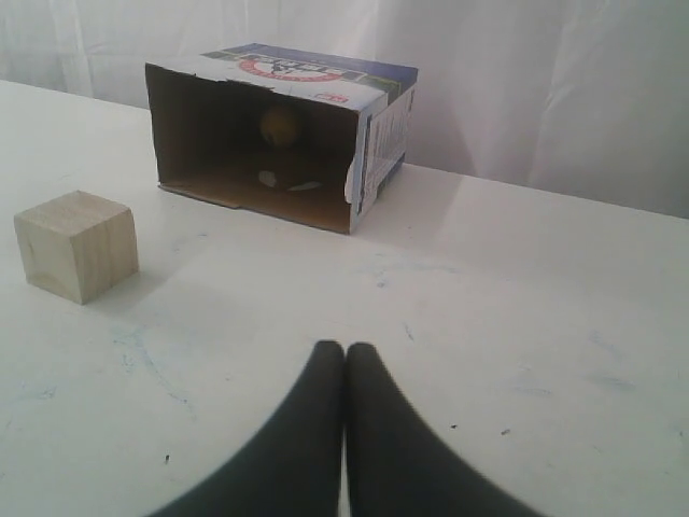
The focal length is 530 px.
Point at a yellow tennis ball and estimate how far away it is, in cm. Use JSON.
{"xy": [281, 123], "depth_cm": 72.5}
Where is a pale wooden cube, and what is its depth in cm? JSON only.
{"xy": [78, 237], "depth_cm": 40.2}
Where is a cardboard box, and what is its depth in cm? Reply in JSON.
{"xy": [213, 99], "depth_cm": 66.9}
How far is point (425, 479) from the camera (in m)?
0.07
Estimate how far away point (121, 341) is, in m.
0.39
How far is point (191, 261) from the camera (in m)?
0.49
